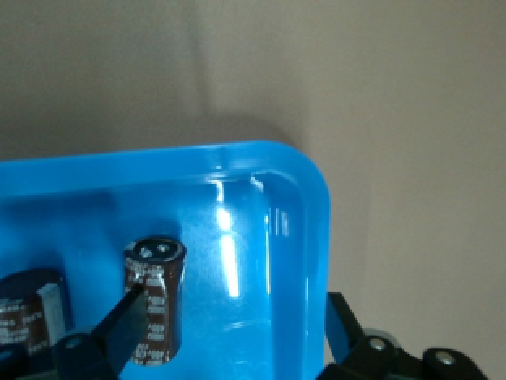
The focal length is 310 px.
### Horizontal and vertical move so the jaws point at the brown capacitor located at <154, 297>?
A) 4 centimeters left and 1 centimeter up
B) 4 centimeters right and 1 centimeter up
A

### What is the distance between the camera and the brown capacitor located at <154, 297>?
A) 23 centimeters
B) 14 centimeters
B

